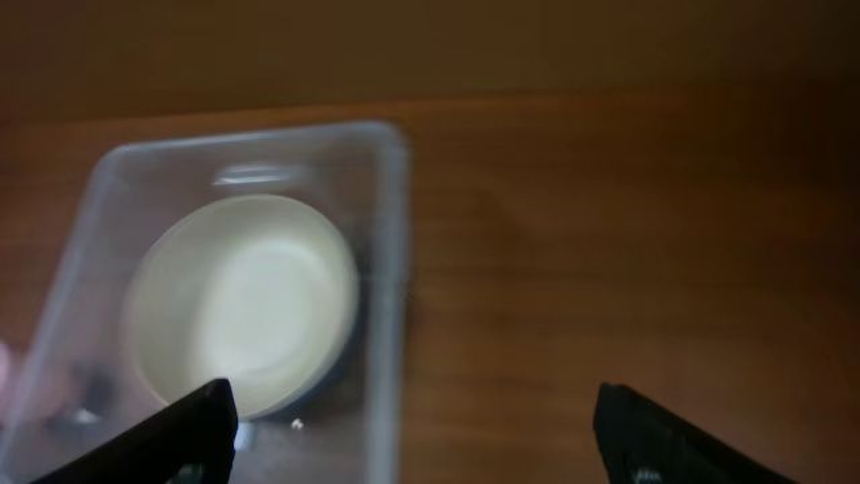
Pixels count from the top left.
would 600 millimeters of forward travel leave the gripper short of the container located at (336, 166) no
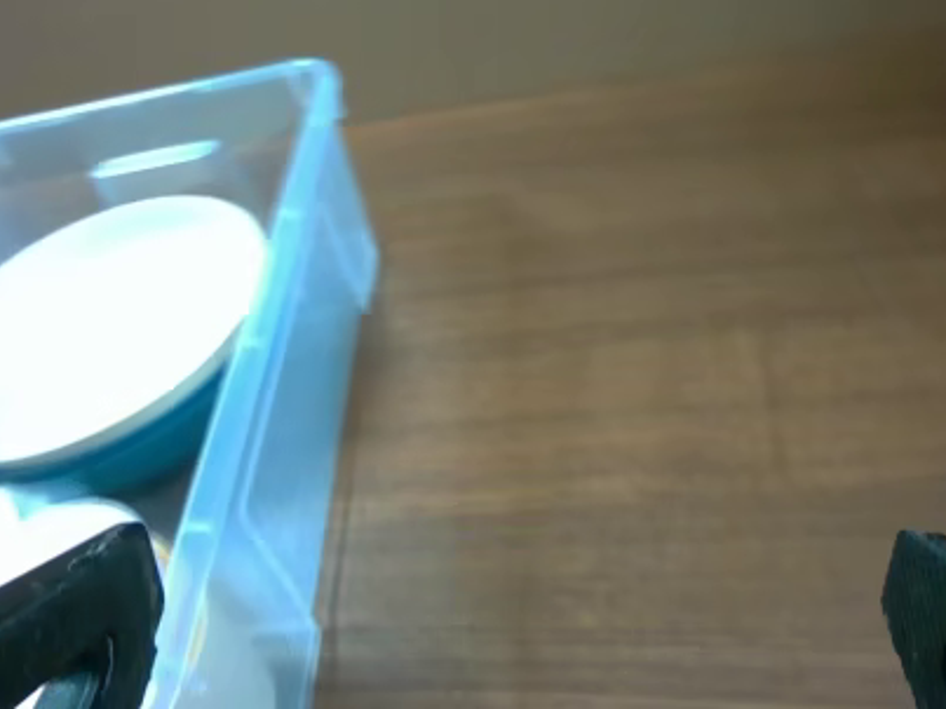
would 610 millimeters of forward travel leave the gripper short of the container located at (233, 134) no
